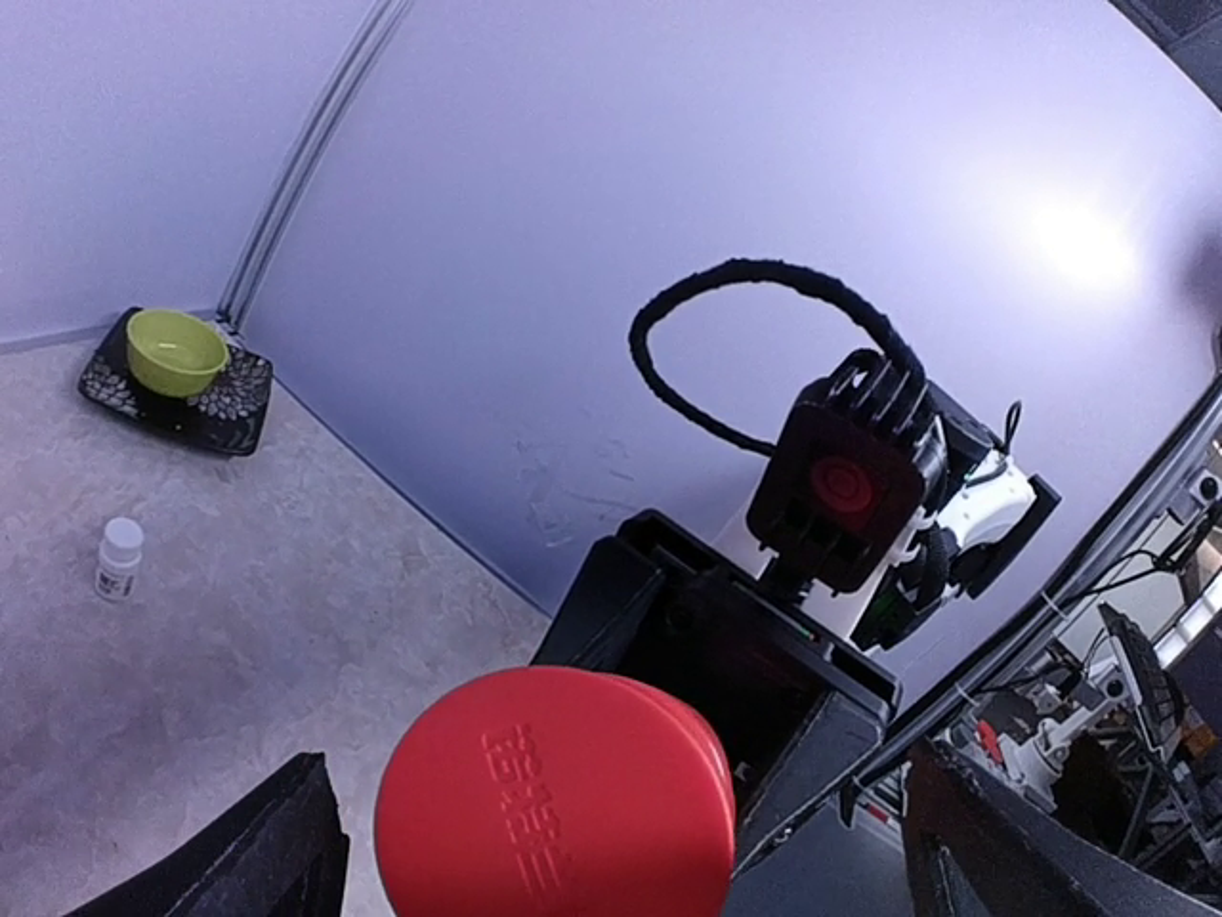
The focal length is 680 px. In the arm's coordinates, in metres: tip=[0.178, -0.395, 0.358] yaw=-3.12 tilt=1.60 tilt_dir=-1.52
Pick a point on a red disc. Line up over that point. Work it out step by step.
Red disc: at (548, 791)
Spot straight below the gripper: (622, 793)
Offset right in the picture ≈ -0.016 m
Offset up in the picture ≈ -0.011 m
Picture right, in the arm's axes = (cos(yaw), sin(yaw)) = (cos(-3.12), sin(-3.12)) = (-1.000, -0.022)
Picture up, in the arm's axes = (-sin(yaw), cos(yaw)) = (0.022, -1.000)
Move = offset right × picture right + offset up × picture up = -0.016 × (-1.000, -0.022) + (-0.011) × (0.022, -1.000) = (0.016, 0.011) m
Goal = tip + move = (0.178, -0.395) + (0.016, 0.011) = (0.194, -0.384) m
Distance to move = √(0.016² + 0.011²) = 0.019 m
Lined up before the move (within 0.02 m)? 0.019 < 0.02, so yes
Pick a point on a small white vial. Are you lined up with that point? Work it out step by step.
Small white vial: at (121, 553)
Spot straight below the gripper: (622, 793)
Offset right in the picture ≈ -0.210 m
Offset up in the picture ≈ 0.250 m
Picture right, in the arm's axes = (cos(yaw), sin(yaw)) = (cos(-3.12), sin(-3.12)) = (-1.000, -0.022)
Picture up, in the arm's axes = (-sin(yaw), cos(yaw)) = (0.022, -1.000)
Move = offset right × picture right + offset up × picture up = -0.210 × (-1.000, -0.022) + 0.250 × (0.022, -1.000) = (0.215, -0.245) m
Goal = tip + move = (0.178, -0.395) + (0.215, -0.245) = (0.393, -0.640) m
Distance to move = √(0.215² + (-0.245)²) = 0.326 m
Lined up (within 0.02 m)? 0.326 ≥ 0.02, so no
